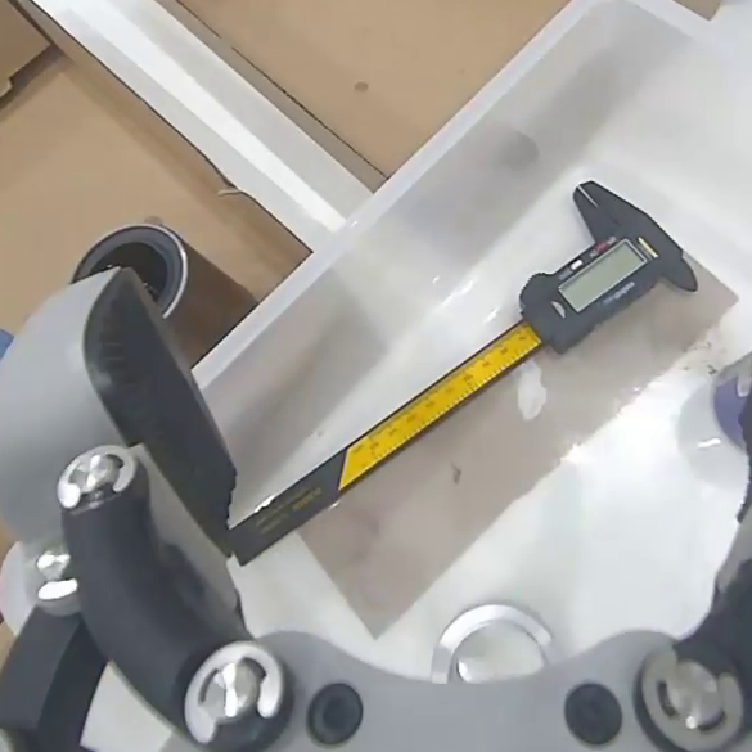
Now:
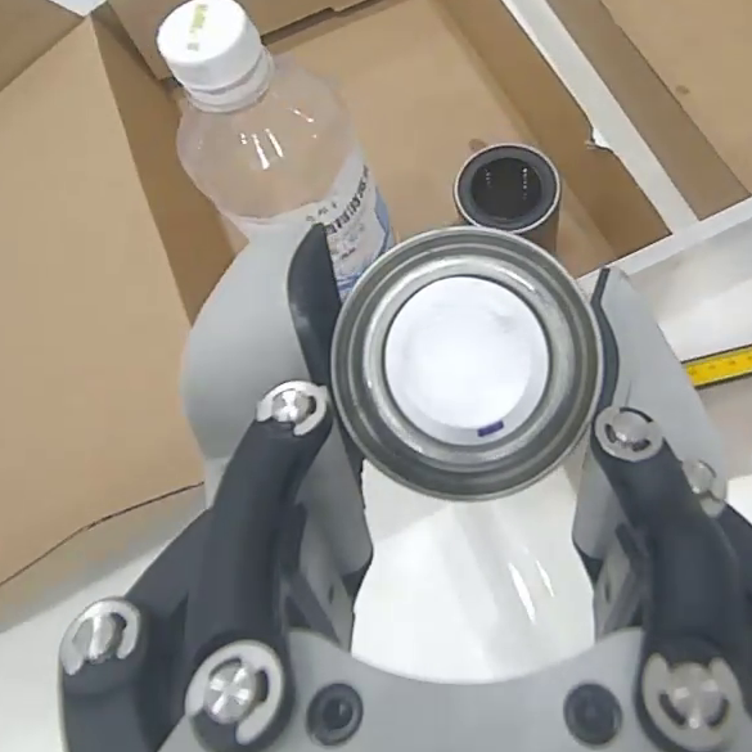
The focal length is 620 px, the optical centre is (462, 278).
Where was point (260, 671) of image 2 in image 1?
on the gripper
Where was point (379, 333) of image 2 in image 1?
out of view
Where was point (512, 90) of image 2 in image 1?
[169, 150]
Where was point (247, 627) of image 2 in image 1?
on the gripper
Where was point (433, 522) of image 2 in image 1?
hidden
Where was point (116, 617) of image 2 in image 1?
on the gripper
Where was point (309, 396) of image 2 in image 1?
moved
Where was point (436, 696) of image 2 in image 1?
on the gripper
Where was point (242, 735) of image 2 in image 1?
on the gripper
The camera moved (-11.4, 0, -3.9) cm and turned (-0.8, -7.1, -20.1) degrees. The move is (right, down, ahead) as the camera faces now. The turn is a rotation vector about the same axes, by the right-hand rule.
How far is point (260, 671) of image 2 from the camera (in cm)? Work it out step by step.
Same point in image 1: it moves with the camera, so can't triangulate
Depth ≈ 6.1 cm
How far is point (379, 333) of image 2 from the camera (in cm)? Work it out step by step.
Same point in image 1: out of view, so can't triangulate
Depth ≈ 10.8 cm
